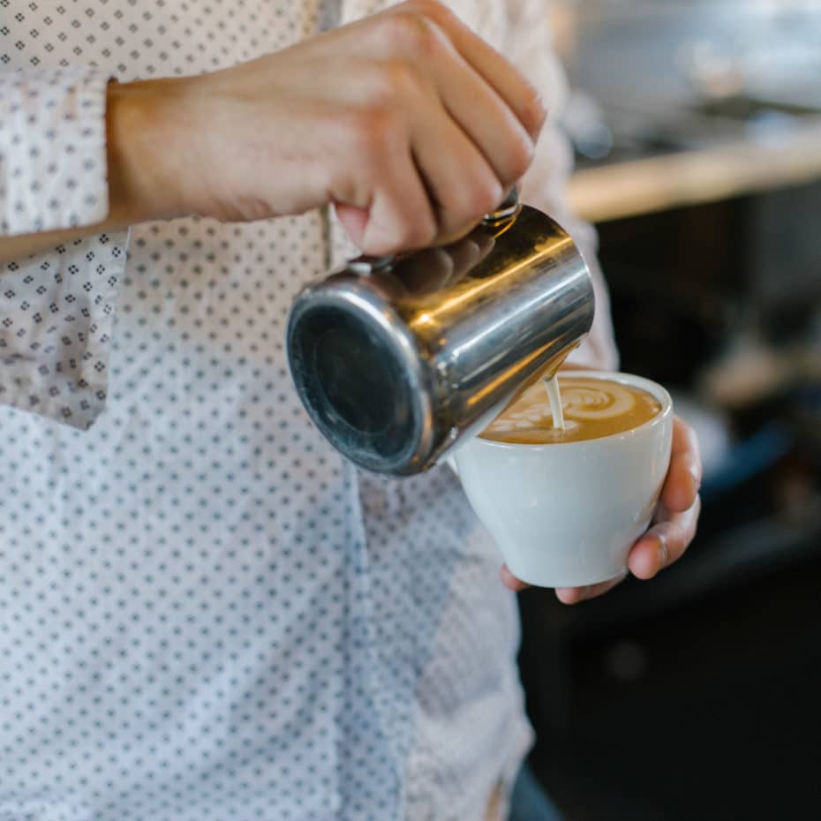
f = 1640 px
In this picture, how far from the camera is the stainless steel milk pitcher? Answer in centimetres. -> 58.9
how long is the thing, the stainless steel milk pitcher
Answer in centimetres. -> 11.6
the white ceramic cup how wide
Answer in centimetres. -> 9.1
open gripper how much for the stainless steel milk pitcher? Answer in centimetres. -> 7.0
